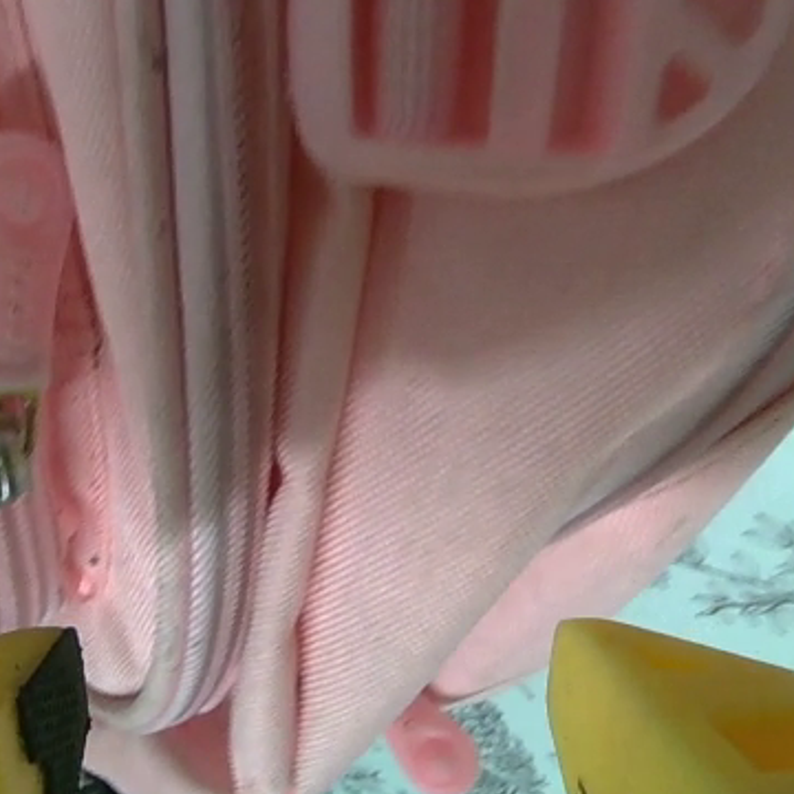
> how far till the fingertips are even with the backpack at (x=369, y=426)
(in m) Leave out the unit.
0.015
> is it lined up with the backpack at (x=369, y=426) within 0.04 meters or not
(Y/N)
Y
